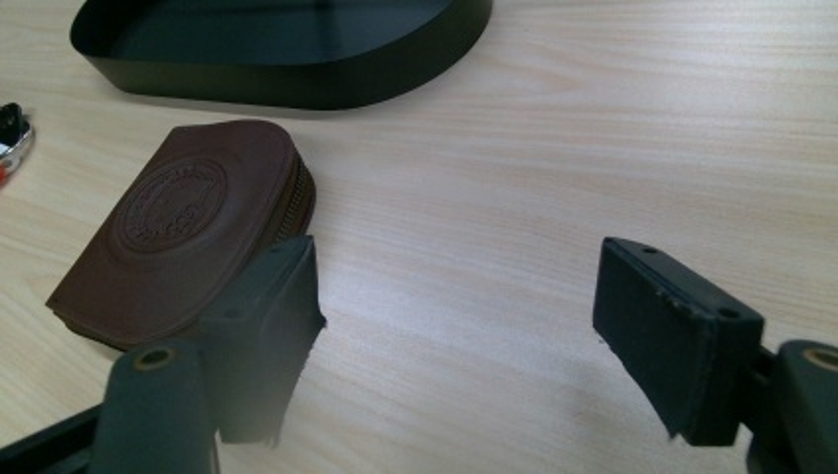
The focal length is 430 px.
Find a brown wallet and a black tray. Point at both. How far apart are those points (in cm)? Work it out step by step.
Brown wallet: pixel (216, 200), depth ≈ 17.2 cm
Black tray: pixel (269, 44), depth ≈ 27.6 cm
Offset across the image ≈ 11.0 cm
Depth offset = 27.6 - 17.2 = 10.4 cm
Distance = √(offset across the image² + depth offset²) = √(11.0² + 10.4²) = 15.1 cm
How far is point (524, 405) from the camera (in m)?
0.133
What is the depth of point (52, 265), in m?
0.215
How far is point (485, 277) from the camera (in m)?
0.158
